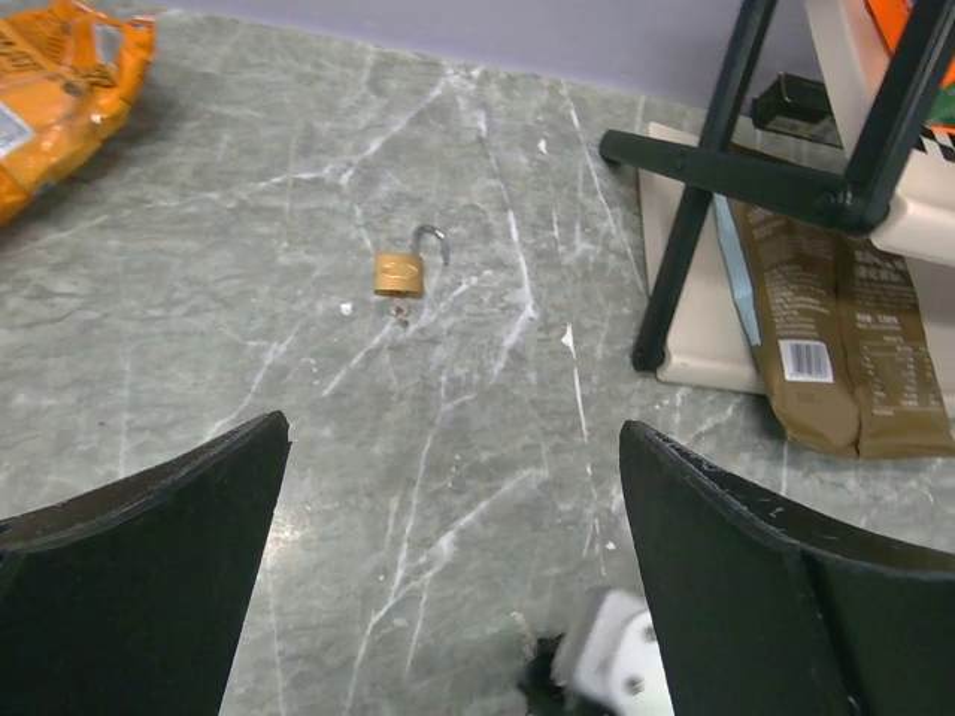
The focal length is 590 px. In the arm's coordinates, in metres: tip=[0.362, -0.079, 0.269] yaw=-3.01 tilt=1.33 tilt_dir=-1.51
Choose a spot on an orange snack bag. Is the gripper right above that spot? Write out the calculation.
Orange snack bag: at (75, 63)
Spot straight below the gripper: (350, 551)
Error right in the picture ≈ -0.230 m
Error up in the picture ≈ 0.313 m
Picture right, in the arm's axes = (cos(yaw), sin(yaw)) = (cos(-3.01), sin(-3.01)) = (-0.991, -0.131)
Picture up, in the arm's axes = (-sin(yaw), cos(yaw)) = (0.131, -0.991)
Move = error right × picture right + error up × picture up = -0.230 × (-0.991, -0.131) + 0.313 × (0.131, -0.991) = (0.269, -0.280) m
Goal = tip + move = (0.362, -0.079) + (0.269, -0.280) = (0.631, -0.359) m
Length of the move = √(0.269² + (-0.280)²) = 0.388 m
Lined up (within 0.02 m)? 0.388 ≥ 0.02, so no
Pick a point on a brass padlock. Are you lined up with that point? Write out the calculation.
Brass padlock: at (399, 272)
Spot straight below the gripper: (350, 551)
Error right in the picture ≈ 0.014 m
Error up in the picture ≈ 0.202 m
Picture right, in the arm's axes = (cos(yaw), sin(yaw)) = (cos(-3.01), sin(-3.01)) = (-0.991, -0.131)
Picture up, in the arm's axes = (-sin(yaw), cos(yaw)) = (0.131, -0.991)
Move = error right × picture right + error up × picture up = 0.014 × (-0.991, -0.131) + 0.202 × (0.131, -0.991) = (0.013, -0.202) m
Goal = tip + move = (0.362, -0.079) + (0.013, -0.202) = (0.375, -0.281) m
Length of the move = √(0.013² + (-0.202)²) = 0.202 m
Lined up (within 0.02 m)? 0.202 ≥ 0.02, so no
